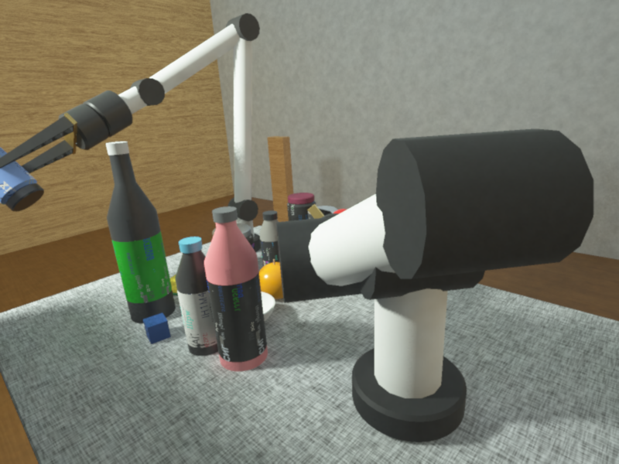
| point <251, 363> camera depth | 51 cm |
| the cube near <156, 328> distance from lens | 58 cm |
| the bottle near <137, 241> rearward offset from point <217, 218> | 13 cm |
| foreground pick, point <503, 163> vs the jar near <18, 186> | point <503, 163> |
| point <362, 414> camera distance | 41 cm |
